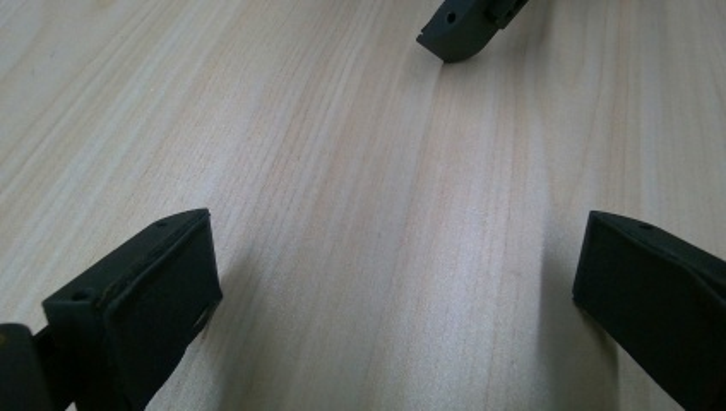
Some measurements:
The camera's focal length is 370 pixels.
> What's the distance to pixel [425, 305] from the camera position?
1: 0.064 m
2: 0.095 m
2
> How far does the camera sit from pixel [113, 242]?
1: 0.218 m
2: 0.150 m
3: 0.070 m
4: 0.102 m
4
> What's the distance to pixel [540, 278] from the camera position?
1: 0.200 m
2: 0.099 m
2
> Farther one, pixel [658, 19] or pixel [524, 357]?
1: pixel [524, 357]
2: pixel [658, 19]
2
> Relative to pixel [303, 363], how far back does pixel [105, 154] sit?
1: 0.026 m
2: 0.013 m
1
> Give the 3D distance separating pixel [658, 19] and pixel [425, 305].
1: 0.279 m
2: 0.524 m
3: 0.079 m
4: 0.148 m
4
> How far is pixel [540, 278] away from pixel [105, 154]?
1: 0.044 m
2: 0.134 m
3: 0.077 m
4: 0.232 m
2
